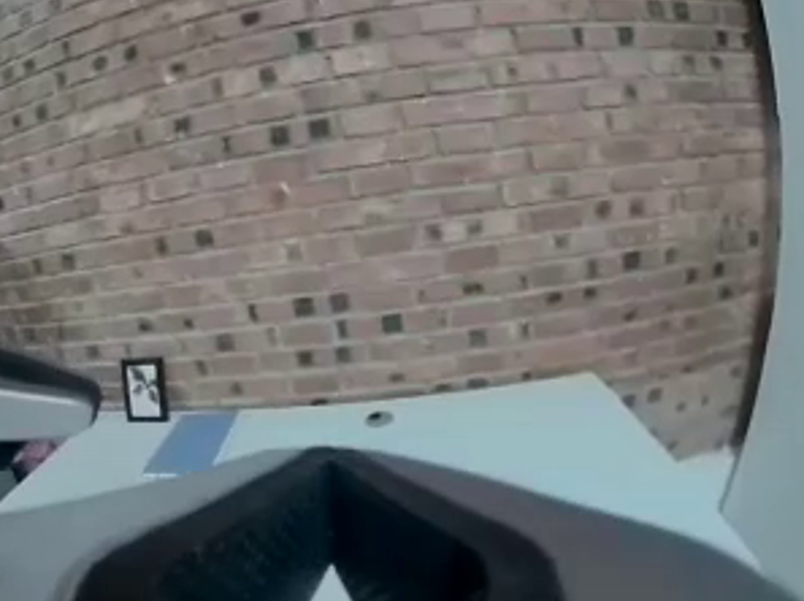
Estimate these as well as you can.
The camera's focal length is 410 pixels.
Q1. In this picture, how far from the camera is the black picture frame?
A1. Close to 87.6 centimetres.

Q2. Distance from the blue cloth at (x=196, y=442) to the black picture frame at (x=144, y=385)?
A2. It comes to 19.6 centimetres.

